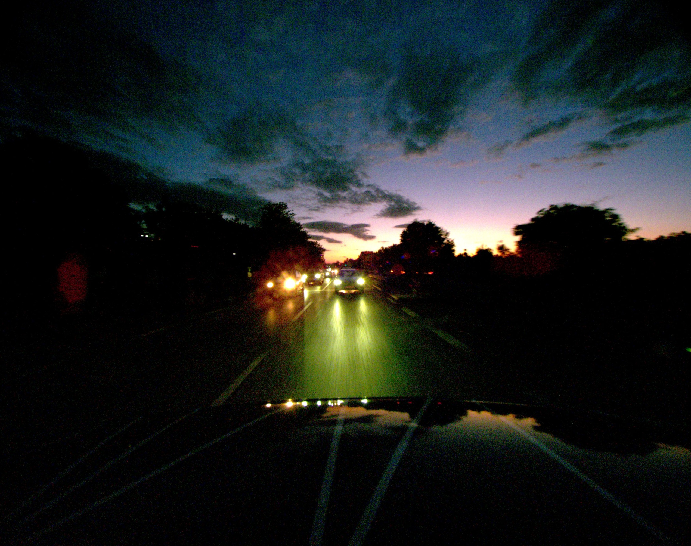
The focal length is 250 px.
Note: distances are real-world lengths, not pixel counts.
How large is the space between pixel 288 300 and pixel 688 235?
96717 mm

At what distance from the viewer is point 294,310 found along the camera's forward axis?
33.1ft

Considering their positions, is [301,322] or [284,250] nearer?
[301,322]

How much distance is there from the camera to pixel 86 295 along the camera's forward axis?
17468 millimetres

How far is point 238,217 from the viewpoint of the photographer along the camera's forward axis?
7855 cm

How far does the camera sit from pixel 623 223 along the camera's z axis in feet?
108

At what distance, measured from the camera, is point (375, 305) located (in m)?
10.5

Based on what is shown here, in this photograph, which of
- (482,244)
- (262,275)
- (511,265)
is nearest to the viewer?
(511,265)

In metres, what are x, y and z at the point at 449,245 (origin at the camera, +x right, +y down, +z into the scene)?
(21.84, -5.82, 52.10)

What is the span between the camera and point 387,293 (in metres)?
14.6

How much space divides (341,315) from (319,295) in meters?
6.64

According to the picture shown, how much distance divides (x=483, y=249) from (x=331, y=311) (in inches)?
2089

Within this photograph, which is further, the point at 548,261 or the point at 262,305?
the point at 548,261

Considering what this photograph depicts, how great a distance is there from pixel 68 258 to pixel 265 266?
841 inches

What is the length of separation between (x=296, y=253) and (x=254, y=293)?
130 ft

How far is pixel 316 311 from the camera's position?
943 cm

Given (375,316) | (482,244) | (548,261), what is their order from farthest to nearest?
(482,244), (548,261), (375,316)

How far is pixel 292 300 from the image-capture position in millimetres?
13029

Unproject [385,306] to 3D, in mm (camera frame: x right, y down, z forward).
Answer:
(1637, 1370, 10197)

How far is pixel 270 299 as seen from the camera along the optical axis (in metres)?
14.0

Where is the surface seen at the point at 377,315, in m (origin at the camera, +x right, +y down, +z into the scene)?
(1.03, 1.42, 8.21)

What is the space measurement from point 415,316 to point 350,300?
498 cm

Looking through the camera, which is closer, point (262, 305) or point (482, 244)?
point (262, 305)
